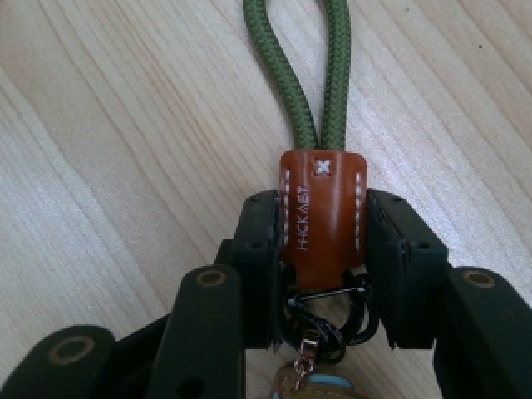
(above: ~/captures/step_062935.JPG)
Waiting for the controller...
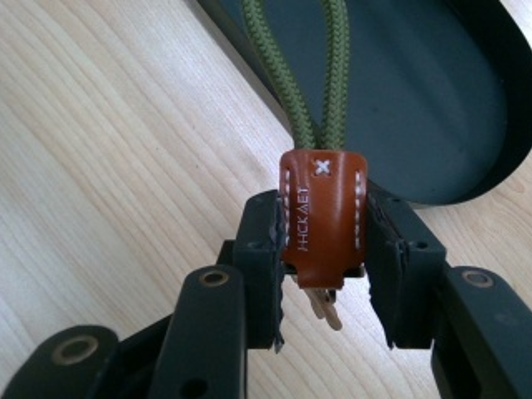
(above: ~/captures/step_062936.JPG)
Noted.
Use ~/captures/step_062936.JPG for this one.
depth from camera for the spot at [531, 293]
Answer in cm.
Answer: About 23.3 cm.
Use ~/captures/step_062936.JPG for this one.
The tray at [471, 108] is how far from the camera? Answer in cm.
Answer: About 24.5 cm.
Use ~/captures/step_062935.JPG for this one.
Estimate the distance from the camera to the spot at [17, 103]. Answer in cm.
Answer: About 12.1 cm.
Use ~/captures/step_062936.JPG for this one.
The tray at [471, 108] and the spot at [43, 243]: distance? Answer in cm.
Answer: About 28.7 cm.
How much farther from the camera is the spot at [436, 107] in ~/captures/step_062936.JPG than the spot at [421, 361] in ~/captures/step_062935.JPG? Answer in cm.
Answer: 13.7 cm.
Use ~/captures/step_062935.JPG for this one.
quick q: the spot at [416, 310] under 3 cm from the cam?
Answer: No.
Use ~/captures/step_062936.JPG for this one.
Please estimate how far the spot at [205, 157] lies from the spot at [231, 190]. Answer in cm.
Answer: About 2.6 cm.
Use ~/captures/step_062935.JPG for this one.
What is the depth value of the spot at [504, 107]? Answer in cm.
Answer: About 10.7 cm.
